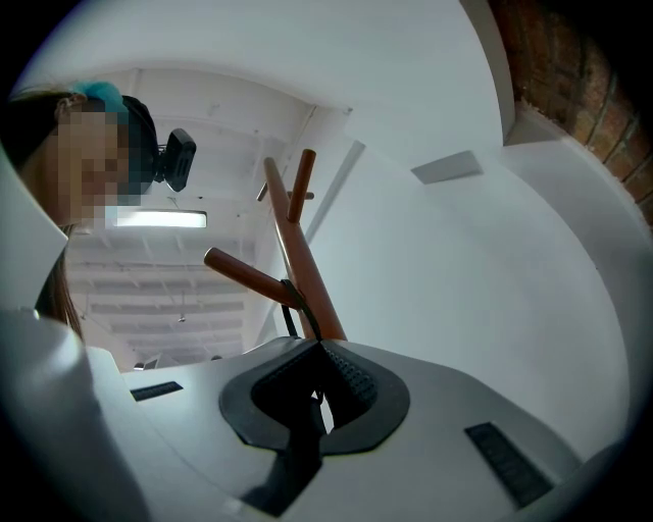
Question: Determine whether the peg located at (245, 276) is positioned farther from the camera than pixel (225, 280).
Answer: no

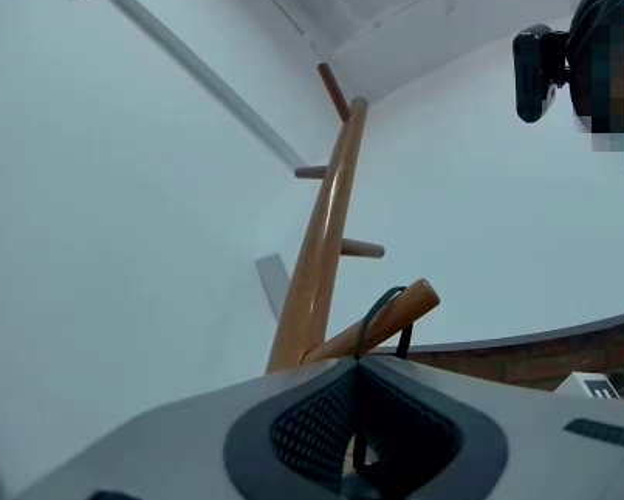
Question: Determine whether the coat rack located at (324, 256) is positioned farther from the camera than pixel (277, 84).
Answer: no

